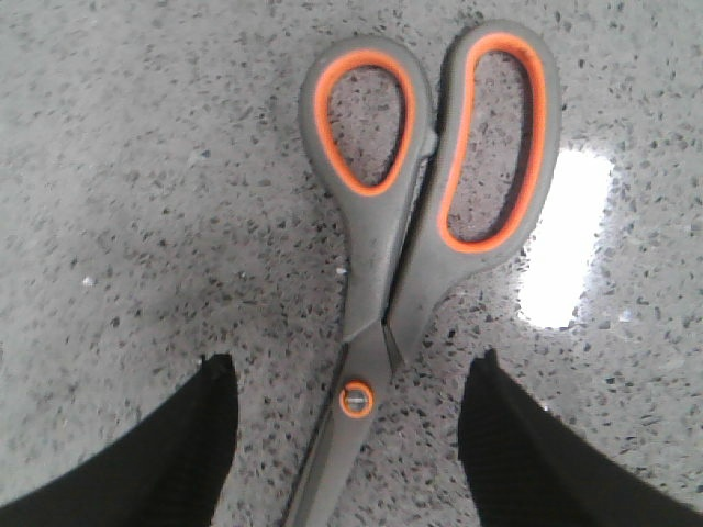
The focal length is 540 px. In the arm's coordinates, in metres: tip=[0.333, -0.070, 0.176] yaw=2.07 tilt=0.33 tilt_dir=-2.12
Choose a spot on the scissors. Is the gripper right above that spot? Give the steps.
Scissors: pixel (406, 260)
Going straight down, the gripper lands at: (375, 337)
Error right in the picture ≈ 0.008 m
Error up in the picture ≈ 0.024 m
Picture right, in the arm's axes = (cos(yaw), sin(yaw)) = (cos(2.07), sin(2.07)) = (-0.479, 0.878)
Picture up, in the arm's axes = (-sin(yaw), cos(yaw)) = (-0.878, -0.479)
Move = error right × picture right + error up × picture up = 0.008 × (-0.479, 0.878) + 0.024 × (-0.878, -0.479) = (-0.025, -0.004) m
Goal = tip + move = (0.333, -0.070) + (-0.025, -0.004) = (0.308, -0.074) m
Length of the move = √((-0.025)² + (-0.004)²) = 0.025 m
Lined up (within 0.02 m)? 0.025 ≥ 0.02, so no
